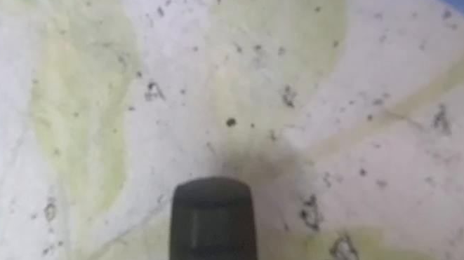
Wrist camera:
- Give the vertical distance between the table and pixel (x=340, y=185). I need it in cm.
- It's 0 centimeters up.
